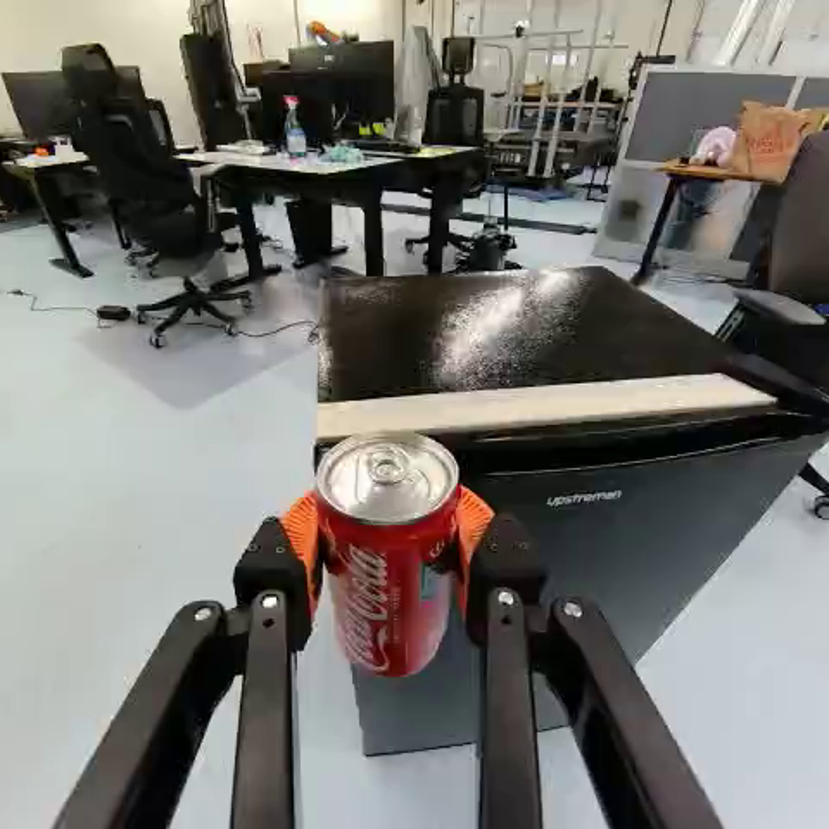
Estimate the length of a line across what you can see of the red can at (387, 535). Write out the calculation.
True size ≈ 10.9 cm
Edge pixels: (387, 436), (387, 674)
Size in pixels = 674 − 436 = 238 px
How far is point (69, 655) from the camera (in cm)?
95.7
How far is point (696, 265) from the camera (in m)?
2.941
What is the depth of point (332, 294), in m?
0.593
